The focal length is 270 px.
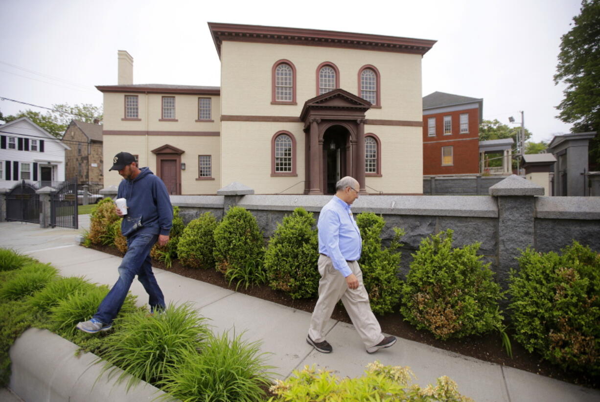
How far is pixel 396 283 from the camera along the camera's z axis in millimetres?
3611

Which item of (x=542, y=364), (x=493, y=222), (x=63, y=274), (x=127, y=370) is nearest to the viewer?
(x=127, y=370)

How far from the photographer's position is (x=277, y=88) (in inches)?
659

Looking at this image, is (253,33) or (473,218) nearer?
(473,218)

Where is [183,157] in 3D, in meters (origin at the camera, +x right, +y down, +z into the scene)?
(-8.80, -3.27, 20.34)

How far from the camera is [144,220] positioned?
3.41m

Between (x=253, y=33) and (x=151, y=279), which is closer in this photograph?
(x=151, y=279)

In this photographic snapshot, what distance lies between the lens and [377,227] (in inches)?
151

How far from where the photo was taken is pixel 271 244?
4.44m

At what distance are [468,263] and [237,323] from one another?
9.79 feet

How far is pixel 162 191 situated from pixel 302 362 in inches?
106

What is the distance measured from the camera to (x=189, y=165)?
803 inches

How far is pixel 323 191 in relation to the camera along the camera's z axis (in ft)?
55.4

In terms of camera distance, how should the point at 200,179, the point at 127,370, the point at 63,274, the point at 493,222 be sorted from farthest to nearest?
the point at 200,179 → the point at 63,274 → the point at 493,222 → the point at 127,370

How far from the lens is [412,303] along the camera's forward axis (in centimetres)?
335

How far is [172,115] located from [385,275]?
71.1 feet

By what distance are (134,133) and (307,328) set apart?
21.7 meters

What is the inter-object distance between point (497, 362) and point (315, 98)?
13971 mm

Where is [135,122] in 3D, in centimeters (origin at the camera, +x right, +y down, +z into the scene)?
(-1230, -583, 2014)

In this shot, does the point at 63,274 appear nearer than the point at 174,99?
Yes

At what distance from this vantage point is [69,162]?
134 feet

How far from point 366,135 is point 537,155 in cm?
925

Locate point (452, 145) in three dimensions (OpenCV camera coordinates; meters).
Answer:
(17.59, -6.39, 31.03)
